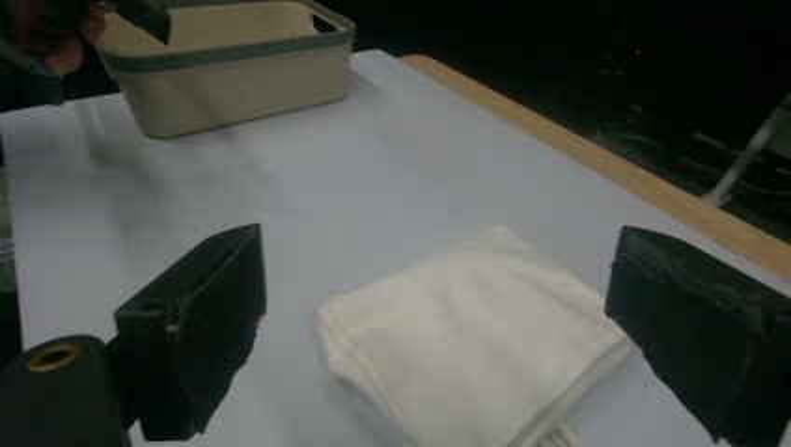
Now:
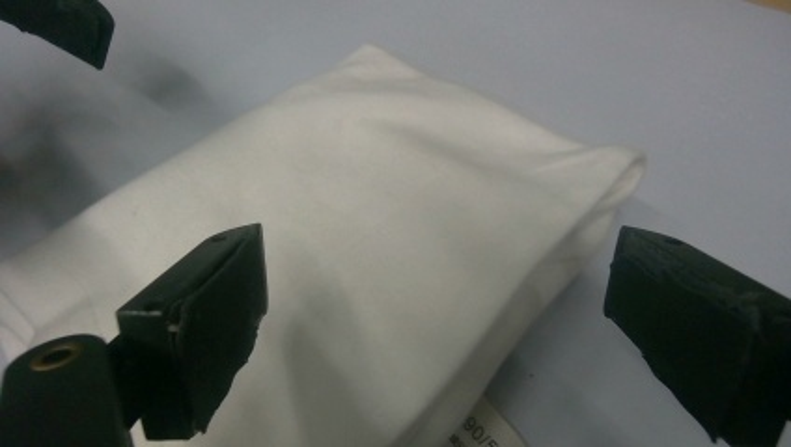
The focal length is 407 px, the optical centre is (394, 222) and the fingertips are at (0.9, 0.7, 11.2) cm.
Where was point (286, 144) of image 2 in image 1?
[469, 273]
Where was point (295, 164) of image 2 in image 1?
[475, 285]
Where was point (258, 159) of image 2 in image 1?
[456, 278]
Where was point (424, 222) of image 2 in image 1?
[546, 327]
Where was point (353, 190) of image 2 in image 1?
[508, 305]
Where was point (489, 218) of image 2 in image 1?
[578, 331]
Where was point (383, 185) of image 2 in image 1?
[523, 305]
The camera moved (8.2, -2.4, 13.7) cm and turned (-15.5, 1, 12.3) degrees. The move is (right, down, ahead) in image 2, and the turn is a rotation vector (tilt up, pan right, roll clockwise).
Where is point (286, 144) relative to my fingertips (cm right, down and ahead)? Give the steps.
Match in image 1: (469, 273)
Lens distortion: small
Corrected for the turn = (469, 273) rotated by (15.5, -1, -12.3) degrees = (460, 146)
Disparity in x = 460 − 286 = 174 px
Pixels from centre = 460 − 394 = 66 px
Depth = (focal length × move right − pixels from centre × move ahead) ÷ disparity = (407 × 8.2 − 66 × 13.7) ÷ 174 = (3337.4 − 904.2) ÷ 174 = 2433.2 ÷ 174 = 14.0 cm
Right of the camera = (x − centre x) × depth ÷ focal length = (286 − 394) × 14.0 ÷ 407 = -3.7 cm
Down from the camera = (y − centre y) × depth ÷ focal length = (144 − 222) × 14.0 ÷ 407 = -2.7 cm
From the fingertips = (right, down, depth) − fingertips = (-3.7, -2.7, 14.0) − (0.9, 0.7, 11.2) = (-4.6, -3.4, 2.8) cm
Between the fingers? no
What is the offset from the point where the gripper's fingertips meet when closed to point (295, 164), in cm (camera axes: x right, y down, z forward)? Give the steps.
Match in image 1: (475, 285)
Lens distortion: small
Corrected for the turn = (475, 285) rotated by (15.5, -1, -12.3) degrees = (467, 157)
Disparity in x = 467 − 295 = 172 px
Pixels from centre = 467 − 394 = 73 px
Depth = (focal length × move right − pixels from centre × move ahead) ÷ disparity = (407 × 8.2 − 73 × 13.7) ÷ 172 = (3337.4 − 1000.1) ÷ 172 = 2337.3 ÷ 172 = 13.6 cm
Right of the camera = (x − centre x) × depth ÷ focal length = (295 − 394) × 13.6 ÷ 407 = -3.3 cm
Down from the camera = (y − centre y) × depth ÷ focal length = (164 − 222) × 13.6 ÷ 407 = -1.9 cm
From the fingertips = (right, down, depth) − fingertips = (-3.3, -1.9, 13.6) − (0.9, 0.7, 11.2) = (-4.2, -2.6, 2.4) cm
Between the fingers? no
